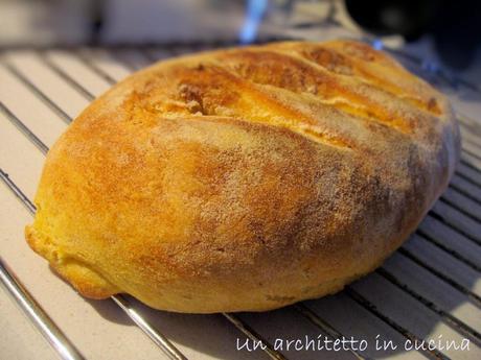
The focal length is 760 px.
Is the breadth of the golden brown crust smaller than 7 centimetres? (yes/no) No
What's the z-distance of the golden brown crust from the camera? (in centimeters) Estimated at 35.0 centimetres.
